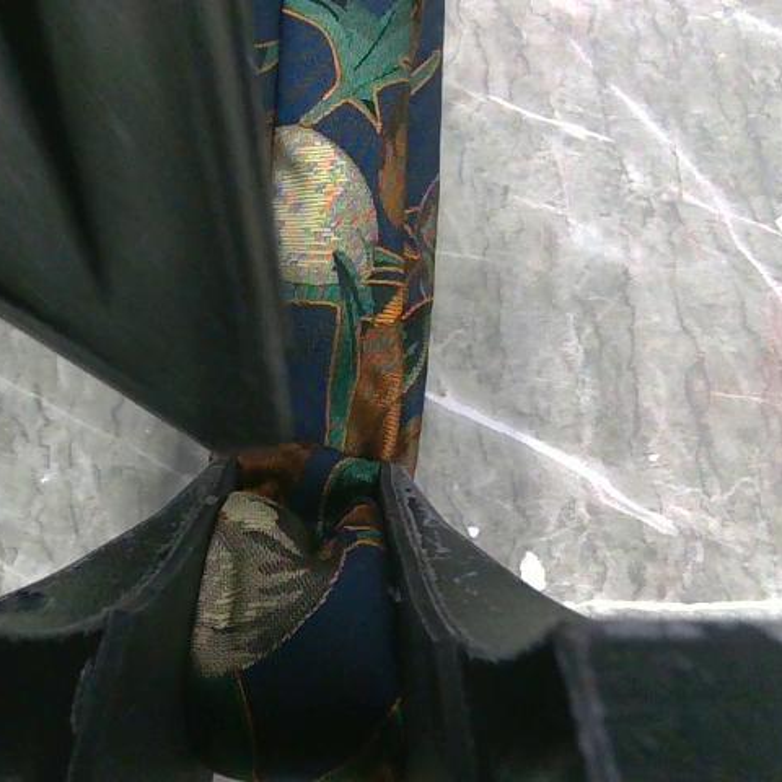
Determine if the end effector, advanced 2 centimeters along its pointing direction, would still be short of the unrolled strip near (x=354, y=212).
yes

